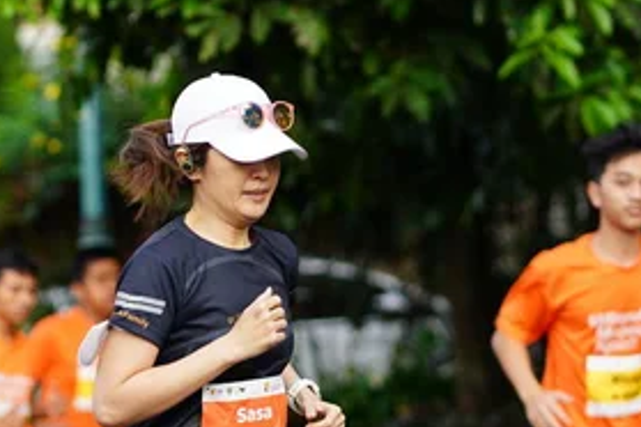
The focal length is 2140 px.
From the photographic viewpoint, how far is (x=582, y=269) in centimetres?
638

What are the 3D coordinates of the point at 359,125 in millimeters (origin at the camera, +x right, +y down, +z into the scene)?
(210, -477, 11594)

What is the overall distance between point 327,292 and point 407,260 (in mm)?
1013

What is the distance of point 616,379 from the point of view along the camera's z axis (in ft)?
20.7

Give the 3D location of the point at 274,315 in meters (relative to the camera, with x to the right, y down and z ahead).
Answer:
(-0.09, 0.20, 4.23)

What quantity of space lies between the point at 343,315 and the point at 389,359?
2.36ft

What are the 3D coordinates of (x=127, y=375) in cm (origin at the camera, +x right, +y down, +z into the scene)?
(-39, 33, 432)

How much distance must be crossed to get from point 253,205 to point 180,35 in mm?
5351

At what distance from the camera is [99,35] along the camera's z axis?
32.7 feet

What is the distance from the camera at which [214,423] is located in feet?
14.4

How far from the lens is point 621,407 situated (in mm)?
6304

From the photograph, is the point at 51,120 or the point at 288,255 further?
the point at 51,120

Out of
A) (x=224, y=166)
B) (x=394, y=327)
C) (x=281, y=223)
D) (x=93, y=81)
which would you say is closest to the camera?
(x=224, y=166)

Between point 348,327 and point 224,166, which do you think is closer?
point 224,166

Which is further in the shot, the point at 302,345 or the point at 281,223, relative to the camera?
the point at 302,345

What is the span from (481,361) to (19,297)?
5.92m

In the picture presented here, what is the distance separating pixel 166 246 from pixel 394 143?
8.14 metres

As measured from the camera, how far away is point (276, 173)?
4532 mm

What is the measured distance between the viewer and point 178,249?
441cm

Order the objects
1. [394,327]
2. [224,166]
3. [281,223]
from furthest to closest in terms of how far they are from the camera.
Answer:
[394,327] → [281,223] → [224,166]

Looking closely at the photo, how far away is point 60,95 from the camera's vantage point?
10585 mm

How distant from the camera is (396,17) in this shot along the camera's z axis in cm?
866

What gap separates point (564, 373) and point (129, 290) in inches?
91.3
